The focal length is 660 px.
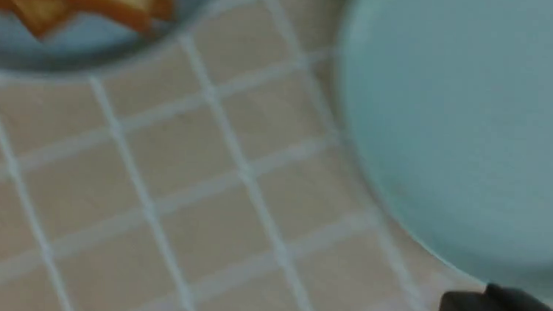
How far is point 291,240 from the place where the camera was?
0.976 feet

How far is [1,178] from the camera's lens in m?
0.28

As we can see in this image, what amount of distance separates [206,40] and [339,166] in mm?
87

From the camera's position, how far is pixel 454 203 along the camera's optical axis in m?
0.31

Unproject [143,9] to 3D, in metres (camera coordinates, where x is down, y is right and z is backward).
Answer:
(-0.058, -0.053, -0.263)

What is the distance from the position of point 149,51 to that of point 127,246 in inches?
3.50

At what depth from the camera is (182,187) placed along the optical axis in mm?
295

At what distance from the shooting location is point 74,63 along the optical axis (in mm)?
295

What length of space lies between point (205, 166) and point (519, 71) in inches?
6.42

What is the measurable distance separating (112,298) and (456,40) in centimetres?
20.6

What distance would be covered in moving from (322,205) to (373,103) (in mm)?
54

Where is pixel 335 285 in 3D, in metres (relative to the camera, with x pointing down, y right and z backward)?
(0.058, 0.026, -0.295)

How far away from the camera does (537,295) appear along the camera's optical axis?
29.6cm

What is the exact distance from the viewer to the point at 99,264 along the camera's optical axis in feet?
0.91

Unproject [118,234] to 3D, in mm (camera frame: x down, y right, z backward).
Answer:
(34, -68, -283)

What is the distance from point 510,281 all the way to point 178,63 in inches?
6.99

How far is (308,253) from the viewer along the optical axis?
0.30 metres

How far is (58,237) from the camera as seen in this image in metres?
0.28
